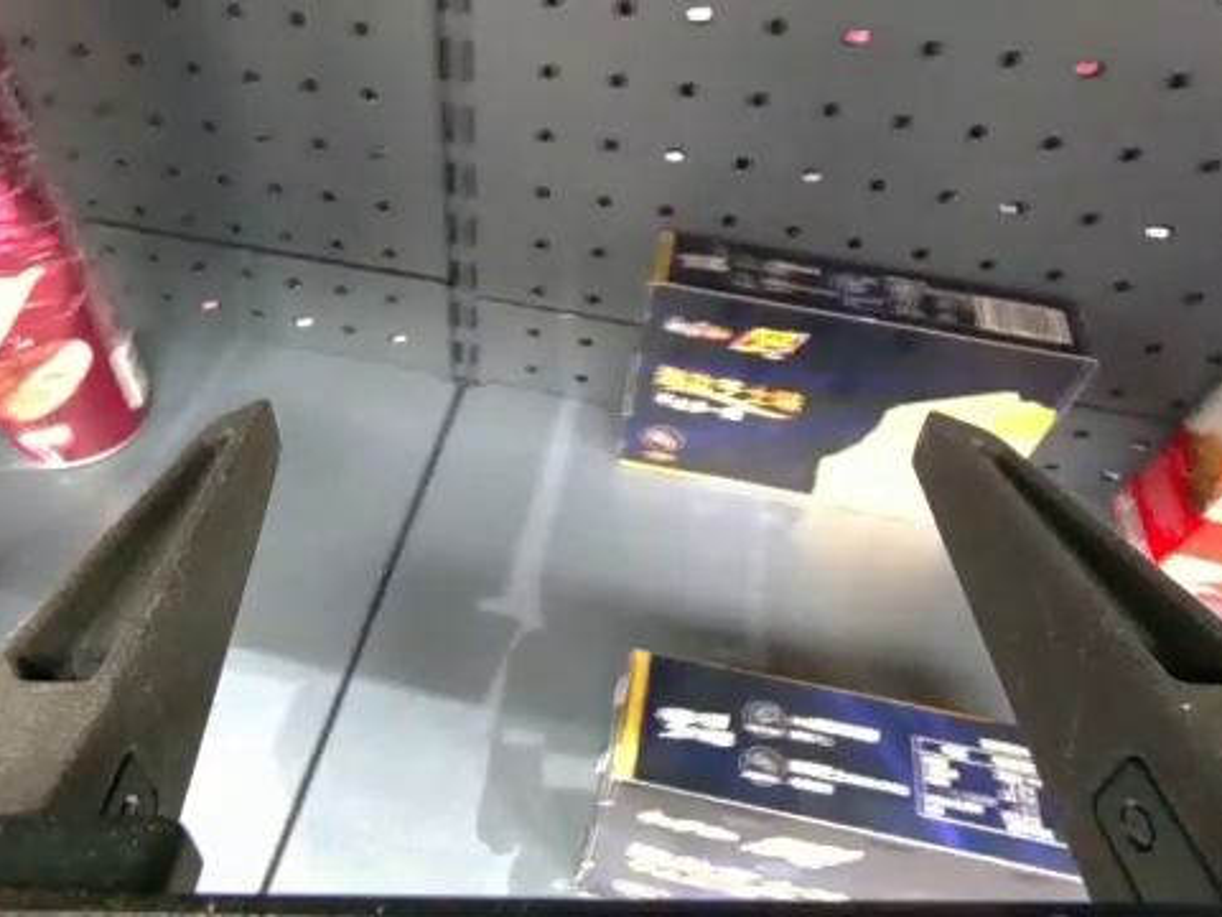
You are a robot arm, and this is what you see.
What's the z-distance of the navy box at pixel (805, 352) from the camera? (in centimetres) 31.4
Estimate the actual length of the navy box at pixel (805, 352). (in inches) 6.1
